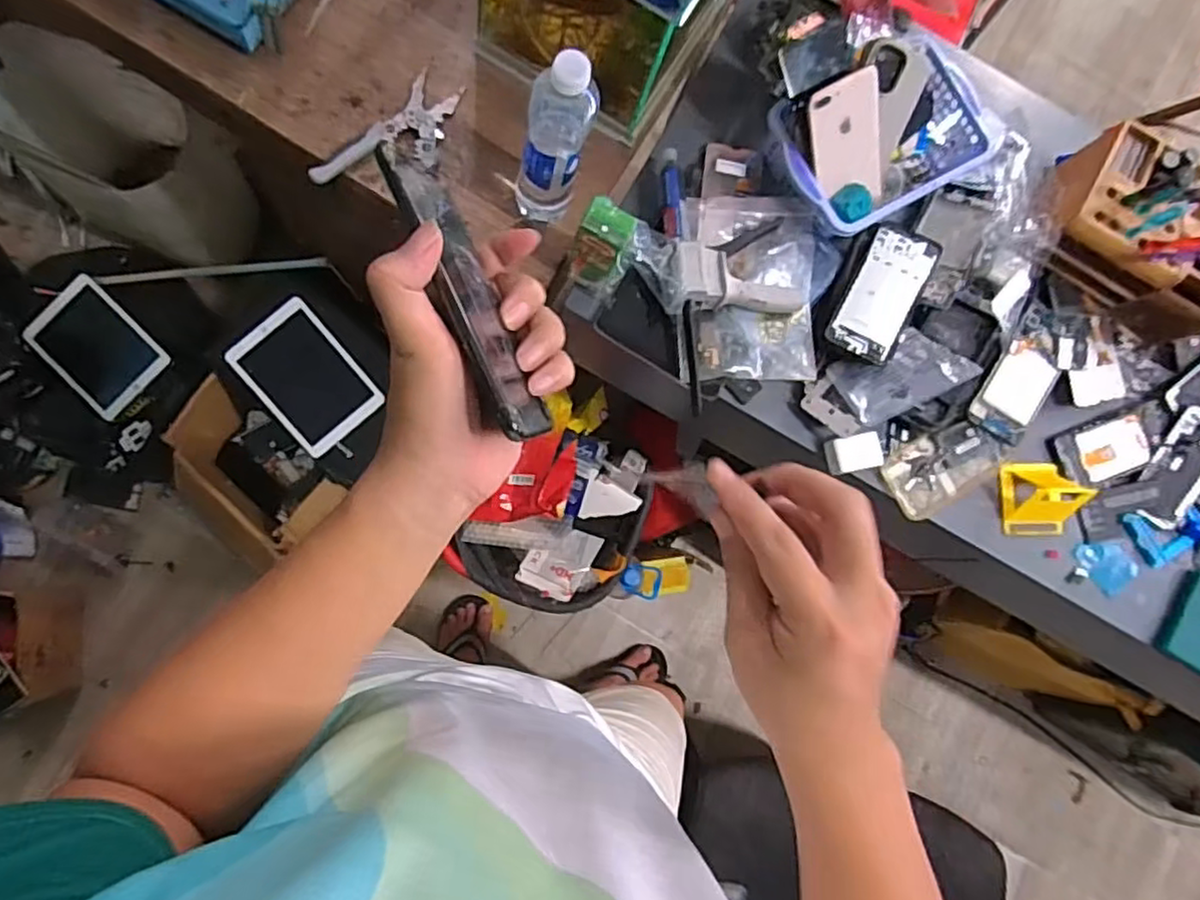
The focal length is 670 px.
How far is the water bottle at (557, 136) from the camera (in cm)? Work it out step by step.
Opposite edges: (576, 48), (541, 223)
Physical size across the view: about 17.1 cm
Size in pixels = sqrt((576 - 541)^2 + (223 - 48)^2) = 178 px
Distance from the camera = focal length * physical size / size in pixels = 670 * 17.1 / 178 = 64.4 cm
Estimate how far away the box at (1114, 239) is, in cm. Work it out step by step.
Opposite edges: (1139, 121), (1140, 335)
Physical size across the view: about 23.5 cm
Size in pixels = sqrt((1140 - 1139)^2 + (335 - 121)^2) = 214 px
Distance from the camera = focal length * physical size / size in pixels = 670 * 23.5 / 214 = 73.6 cm
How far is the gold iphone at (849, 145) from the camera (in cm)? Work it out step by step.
Opposite edges: (846, 74), (851, 224)
Physical size across the view: about 16.0 cm
Size in pixels = sqrt((851 - 846)^2 + (224 - 74)^2) = 150 px
Distance from the camera = focal length * physical size / size in pixels = 670 * 16.0 / 150 = 71.5 cm
